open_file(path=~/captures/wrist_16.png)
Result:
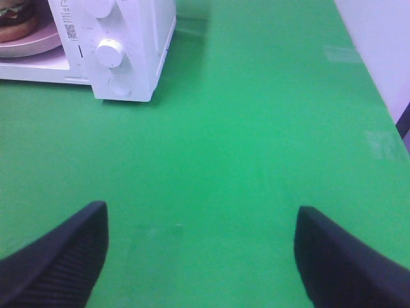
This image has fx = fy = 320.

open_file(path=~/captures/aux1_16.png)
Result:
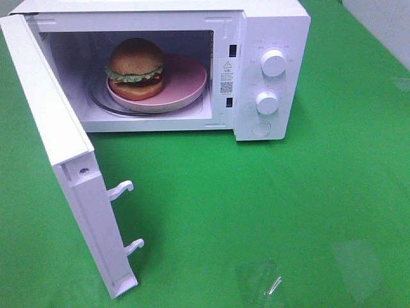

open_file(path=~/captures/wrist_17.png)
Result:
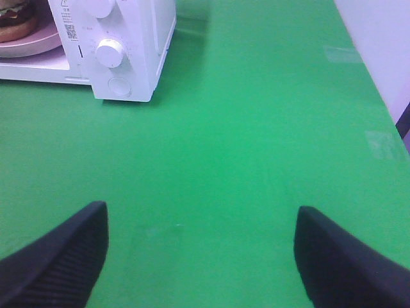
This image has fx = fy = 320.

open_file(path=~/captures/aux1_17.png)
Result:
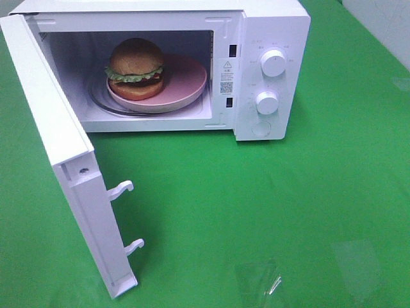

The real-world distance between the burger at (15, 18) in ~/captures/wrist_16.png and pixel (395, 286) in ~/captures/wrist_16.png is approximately 66 centimetres.
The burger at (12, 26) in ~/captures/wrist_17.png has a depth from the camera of 56 centimetres.
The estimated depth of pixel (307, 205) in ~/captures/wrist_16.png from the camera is 41 centimetres.
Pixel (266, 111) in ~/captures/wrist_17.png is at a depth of 52 centimetres.
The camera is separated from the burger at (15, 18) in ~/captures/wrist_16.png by 56 centimetres.
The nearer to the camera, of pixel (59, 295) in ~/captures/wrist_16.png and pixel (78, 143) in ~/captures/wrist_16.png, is pixel (59, 295) in ~/captures/wrist_16.png.
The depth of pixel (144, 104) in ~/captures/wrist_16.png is 53 centimetres.
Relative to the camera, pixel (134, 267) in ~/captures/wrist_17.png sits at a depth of 35 centimetres.
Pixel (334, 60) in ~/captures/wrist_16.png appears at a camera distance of 63 centimetres.
